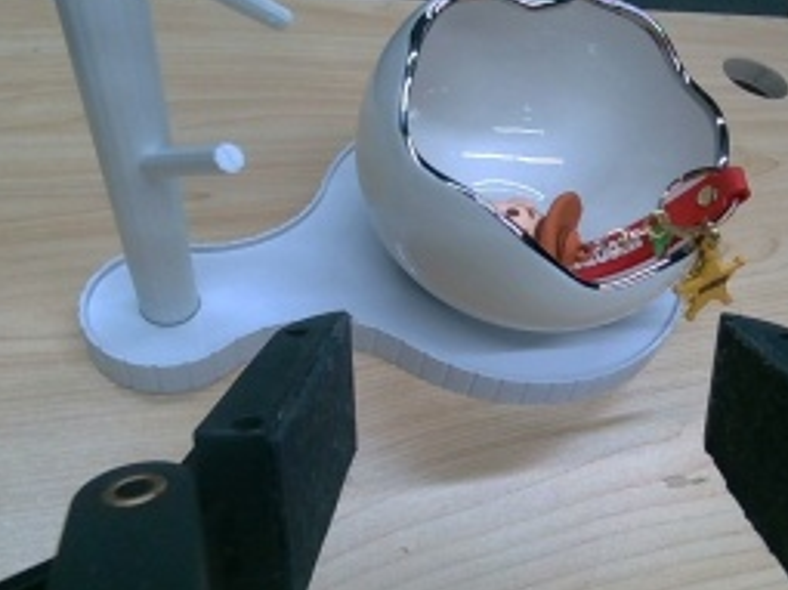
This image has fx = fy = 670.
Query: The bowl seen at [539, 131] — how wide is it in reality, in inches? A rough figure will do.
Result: About 5 in
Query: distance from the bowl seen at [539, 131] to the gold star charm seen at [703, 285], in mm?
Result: About 100 mm
